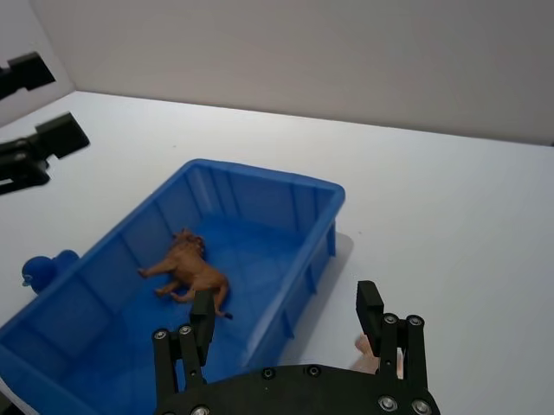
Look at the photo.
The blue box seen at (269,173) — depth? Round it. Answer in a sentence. The z-distance from the camera to the blue box seen at (269,173) is 33cm.
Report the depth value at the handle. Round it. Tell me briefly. The camera can't see the handle from here.
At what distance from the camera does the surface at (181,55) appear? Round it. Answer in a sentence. The distance between the lens and the surface at (181,55) is 59cm.
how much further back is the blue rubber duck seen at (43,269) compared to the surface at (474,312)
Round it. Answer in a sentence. The depth of the blue rubber duck seen at (43,269) exceeds that of the surface at (474,312) by 6cm.
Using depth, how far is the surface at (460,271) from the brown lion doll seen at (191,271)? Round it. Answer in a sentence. The straight-line distance between the surface at (460,271) and the brown lion doll seen at (191,271) is 24cm.
